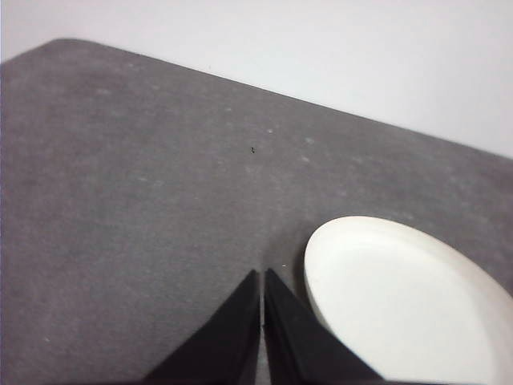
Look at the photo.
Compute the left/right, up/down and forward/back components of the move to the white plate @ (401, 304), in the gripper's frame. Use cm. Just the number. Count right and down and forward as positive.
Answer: (+12, +13, +16)
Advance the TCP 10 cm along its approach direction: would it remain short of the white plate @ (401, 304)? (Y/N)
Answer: Y
